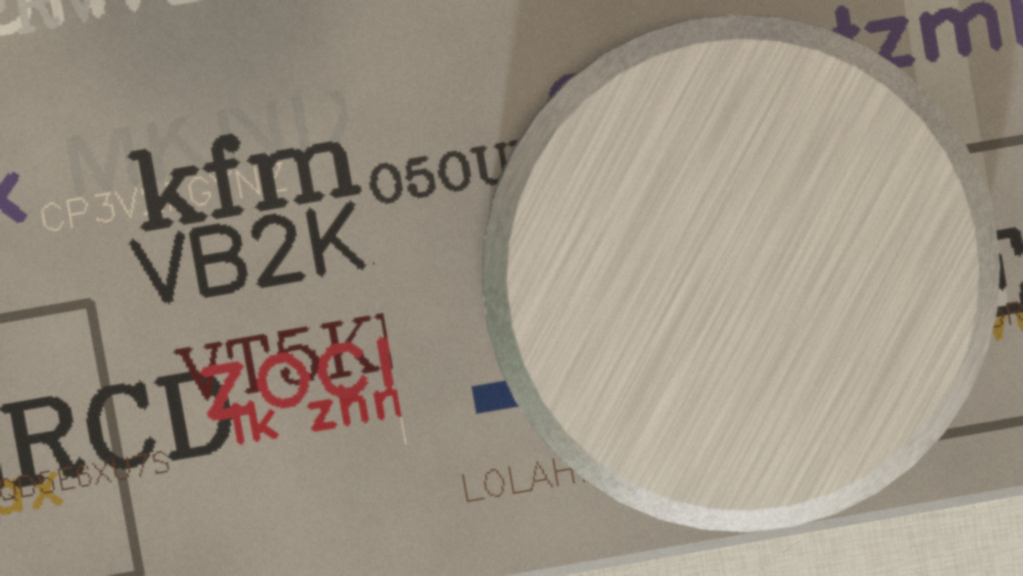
The camera is separated from pixel (920, 162) by 51.1 cm.
The distance from the camera to the can at pixel (740, 273) is 51.2 cm.
From the viewpoint of this photo, pixel (173, 197) is 54.6 cm away.
